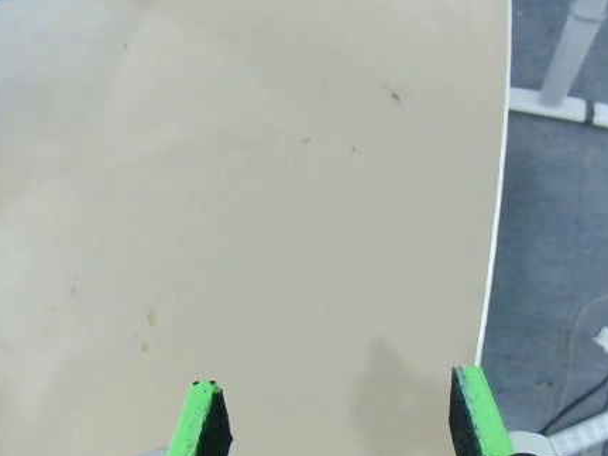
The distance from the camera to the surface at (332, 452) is 0.303 m.
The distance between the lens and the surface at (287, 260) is 0.333 m.
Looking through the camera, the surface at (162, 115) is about 0.380 m away.
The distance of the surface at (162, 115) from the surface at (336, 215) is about 0.161 m.
